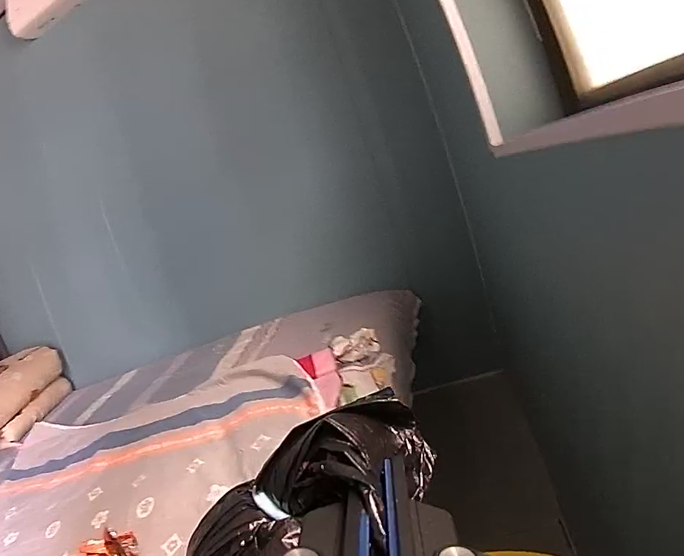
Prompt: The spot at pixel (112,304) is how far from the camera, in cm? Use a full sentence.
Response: The estimated depth of the spot at pixel (112,304) from the camera is 199.4 centimeters.

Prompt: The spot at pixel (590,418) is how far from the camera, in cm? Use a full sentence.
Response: The estimated depth of the spot at pixel (590,418) from the camera is 54.4 centimeters.

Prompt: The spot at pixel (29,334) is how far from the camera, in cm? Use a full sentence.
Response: The estimated depth of the spot at pixel (29,334) from the camera is 212.6 centimeters.

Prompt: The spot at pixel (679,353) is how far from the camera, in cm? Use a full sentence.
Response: The estimated depth of the spot at pixel (679,353) from the camera is 26.0 centimeters.

